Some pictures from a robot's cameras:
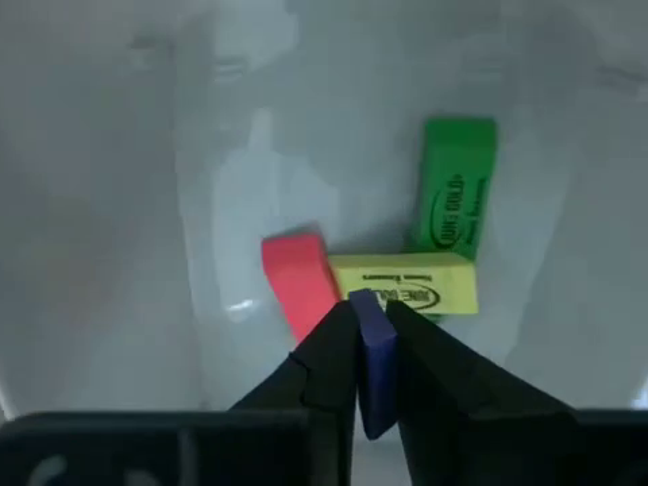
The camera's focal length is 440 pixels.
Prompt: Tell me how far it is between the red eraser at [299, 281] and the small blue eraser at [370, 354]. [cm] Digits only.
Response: 7.2

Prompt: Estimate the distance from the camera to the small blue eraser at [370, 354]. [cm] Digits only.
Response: 8.4

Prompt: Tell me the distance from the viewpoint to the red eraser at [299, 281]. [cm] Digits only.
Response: 15.3

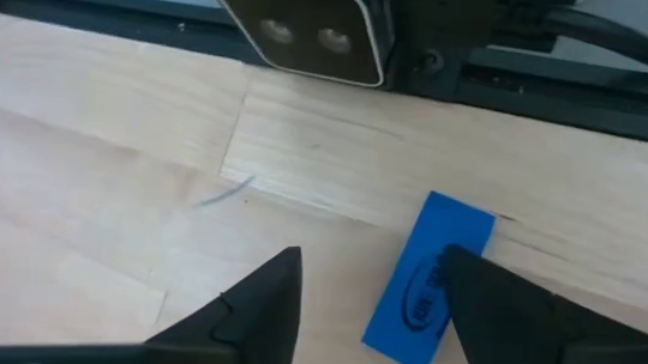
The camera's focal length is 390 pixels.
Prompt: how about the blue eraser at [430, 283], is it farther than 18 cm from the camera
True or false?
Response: false

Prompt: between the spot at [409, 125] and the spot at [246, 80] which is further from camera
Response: spot at [246, 80]

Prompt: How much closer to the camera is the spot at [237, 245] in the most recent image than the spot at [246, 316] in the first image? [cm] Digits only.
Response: 4.1

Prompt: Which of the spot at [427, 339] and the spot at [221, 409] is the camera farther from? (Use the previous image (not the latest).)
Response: spot at [221, 409]

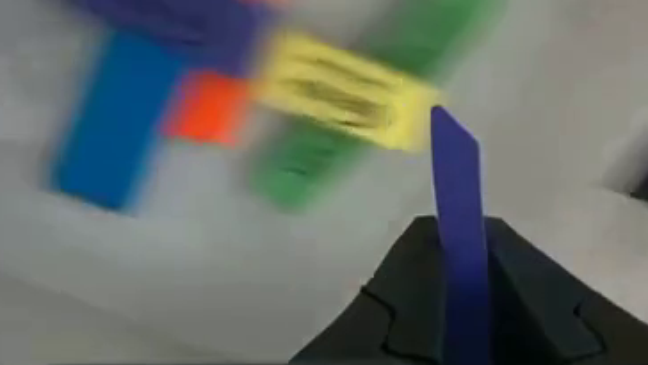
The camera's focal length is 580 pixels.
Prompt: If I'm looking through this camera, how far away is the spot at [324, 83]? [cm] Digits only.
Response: 17.1

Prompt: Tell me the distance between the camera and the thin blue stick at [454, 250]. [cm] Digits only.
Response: 8.5

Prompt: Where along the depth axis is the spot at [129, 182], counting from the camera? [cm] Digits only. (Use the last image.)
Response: 17.1

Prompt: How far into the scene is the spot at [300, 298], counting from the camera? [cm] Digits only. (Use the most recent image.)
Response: 20.7

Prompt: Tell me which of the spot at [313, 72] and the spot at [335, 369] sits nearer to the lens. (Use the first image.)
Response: spot at [335, 369]

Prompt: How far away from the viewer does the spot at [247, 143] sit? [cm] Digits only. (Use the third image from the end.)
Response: 13.9

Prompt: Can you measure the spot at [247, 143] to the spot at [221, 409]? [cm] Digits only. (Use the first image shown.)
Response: 12.7

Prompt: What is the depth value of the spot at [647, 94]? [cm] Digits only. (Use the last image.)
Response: 21.3

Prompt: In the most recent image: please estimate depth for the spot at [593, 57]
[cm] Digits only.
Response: 19.9

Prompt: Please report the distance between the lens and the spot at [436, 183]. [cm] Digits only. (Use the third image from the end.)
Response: 13.7

